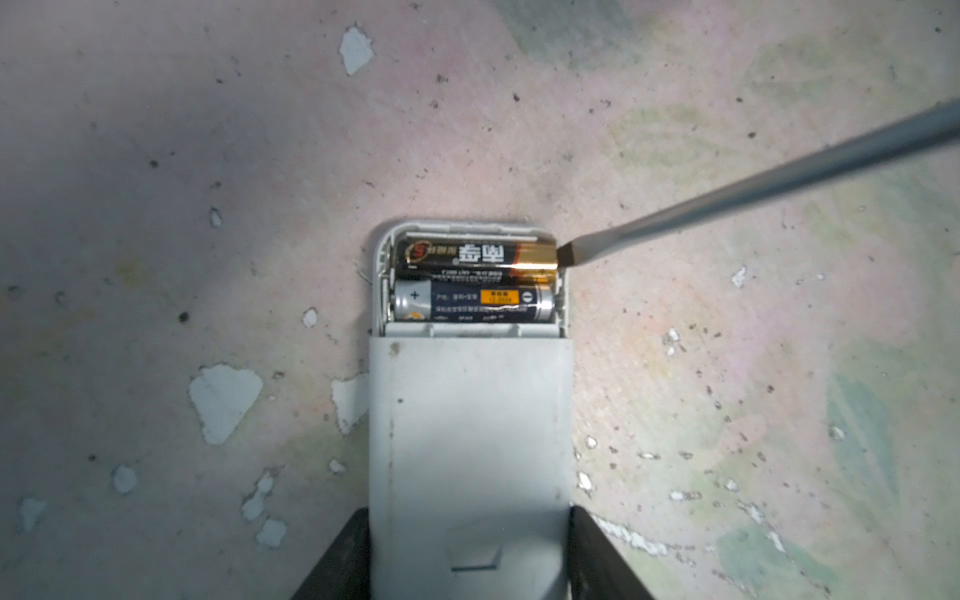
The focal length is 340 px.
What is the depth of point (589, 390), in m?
0.106
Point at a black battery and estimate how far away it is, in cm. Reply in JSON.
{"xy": [425, 301], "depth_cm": 8.9}
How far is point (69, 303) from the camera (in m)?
0.089
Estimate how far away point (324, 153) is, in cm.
9.7
